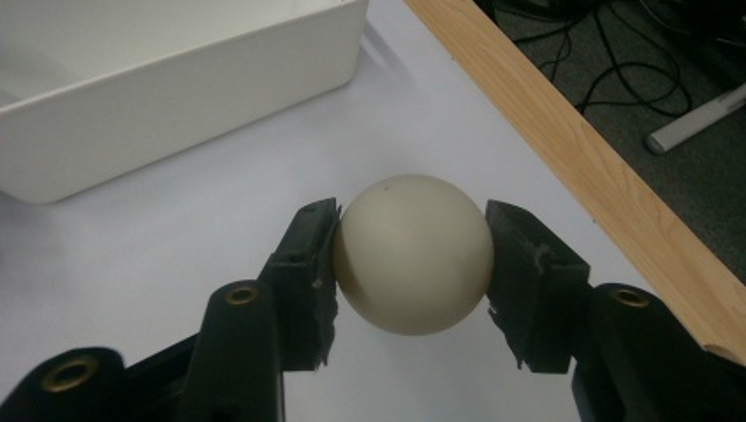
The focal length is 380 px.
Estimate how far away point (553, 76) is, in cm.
126.1
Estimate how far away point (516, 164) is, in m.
0.34
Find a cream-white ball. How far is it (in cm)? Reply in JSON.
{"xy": [410, 254], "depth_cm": 8.2}
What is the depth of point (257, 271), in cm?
26.5
